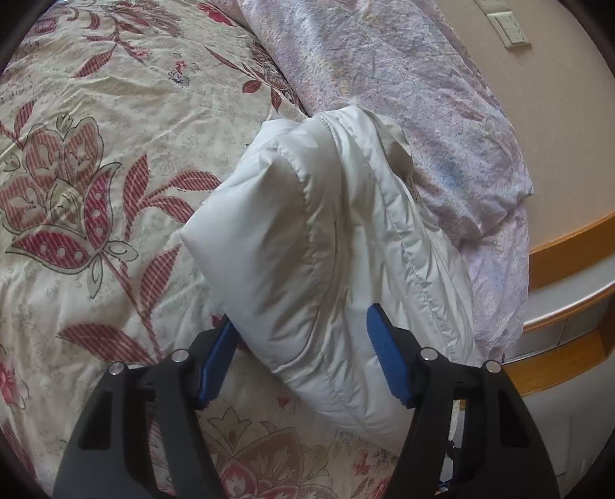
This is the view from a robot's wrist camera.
Query: camera to the white puffy jacket at <327, 238> longer than camera to the lilac quilt at <404, 88>? Write 1 for yes and 0 for no.
Result: 0
Query: Camera distance of the spot at <384, 318>? Give it in centimetres.
Result: 10.4cm
Query: Given the spot at <210, 437> and the spot at <263, 427>, return the one farther from the camera.
Result: the spot at <263, 427>
